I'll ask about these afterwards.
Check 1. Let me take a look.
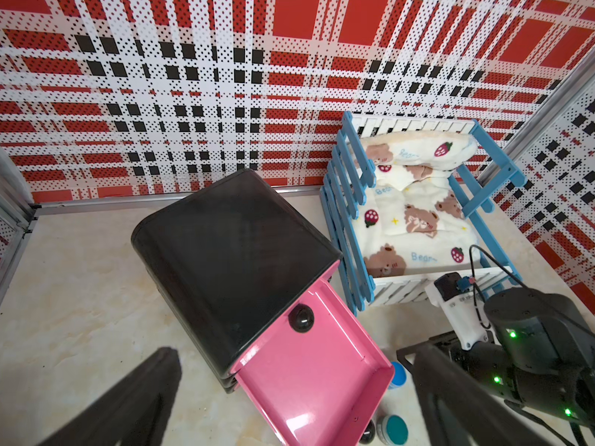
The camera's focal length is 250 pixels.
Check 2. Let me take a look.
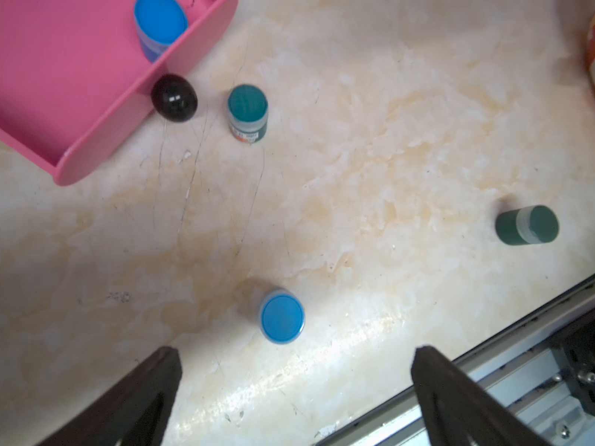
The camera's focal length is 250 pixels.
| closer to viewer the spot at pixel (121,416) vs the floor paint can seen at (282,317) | The spot at pixel (121,416). |
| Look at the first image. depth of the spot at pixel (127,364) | 14 inches. |
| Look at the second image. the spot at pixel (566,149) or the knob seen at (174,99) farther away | The spot at pixel (566,149). |
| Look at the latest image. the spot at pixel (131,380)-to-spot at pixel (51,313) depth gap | 4 inches. |
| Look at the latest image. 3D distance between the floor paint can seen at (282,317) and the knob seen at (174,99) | 6 inches. |
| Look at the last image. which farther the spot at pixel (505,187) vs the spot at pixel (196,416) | The spot at pixel (505,187). |
